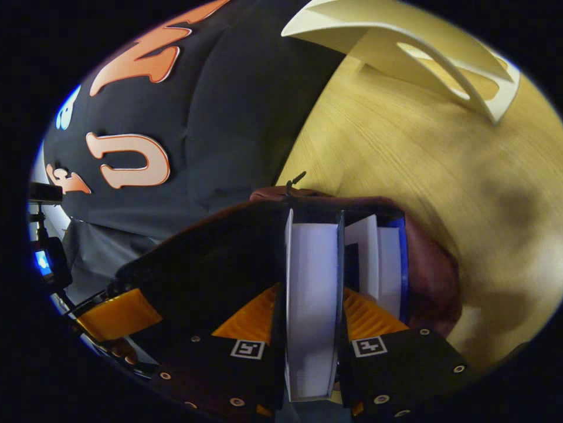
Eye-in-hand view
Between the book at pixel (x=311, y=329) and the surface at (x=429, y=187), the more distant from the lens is the surface at (x=429, y=187).
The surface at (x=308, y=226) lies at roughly 0.126 metres from the camera.
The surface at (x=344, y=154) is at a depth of 0.288 metres.
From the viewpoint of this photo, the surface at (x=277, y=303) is 0.111 metres away.
